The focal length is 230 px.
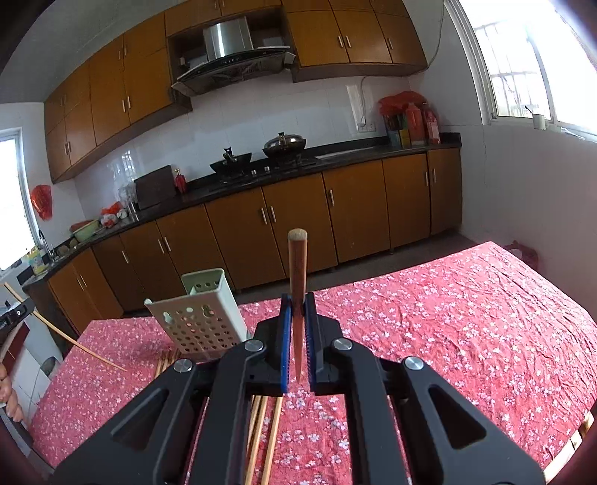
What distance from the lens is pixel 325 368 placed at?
6.7 cm

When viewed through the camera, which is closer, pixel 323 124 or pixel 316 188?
pixel 316 188

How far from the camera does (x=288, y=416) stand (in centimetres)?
23.4

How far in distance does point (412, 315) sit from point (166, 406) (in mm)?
394

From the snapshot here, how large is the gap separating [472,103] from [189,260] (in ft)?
7.66

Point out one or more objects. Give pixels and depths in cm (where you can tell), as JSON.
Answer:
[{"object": "steel range hood", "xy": [228, 38]}, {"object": "red floral tablecloth", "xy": [467, 316], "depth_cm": 30.0}, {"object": "bright window", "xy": [529, 63]}]

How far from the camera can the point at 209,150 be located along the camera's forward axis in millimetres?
1737

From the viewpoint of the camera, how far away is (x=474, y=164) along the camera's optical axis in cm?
128.9

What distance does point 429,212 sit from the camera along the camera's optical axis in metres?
1.55

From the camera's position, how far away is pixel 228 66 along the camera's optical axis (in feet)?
3.79

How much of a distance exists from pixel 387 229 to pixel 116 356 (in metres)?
1.66

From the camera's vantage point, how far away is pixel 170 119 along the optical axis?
156.5 cm

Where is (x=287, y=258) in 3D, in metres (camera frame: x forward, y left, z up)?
(1.569, 0.069, -0.108)

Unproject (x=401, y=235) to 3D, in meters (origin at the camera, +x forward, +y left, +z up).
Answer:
(1.608, -0.777, 0.048)

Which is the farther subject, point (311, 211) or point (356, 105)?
point (356, 105)

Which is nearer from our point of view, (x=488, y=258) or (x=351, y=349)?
(x=351, y=349)

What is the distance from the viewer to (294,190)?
4.565 feet

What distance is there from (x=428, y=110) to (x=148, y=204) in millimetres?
2516
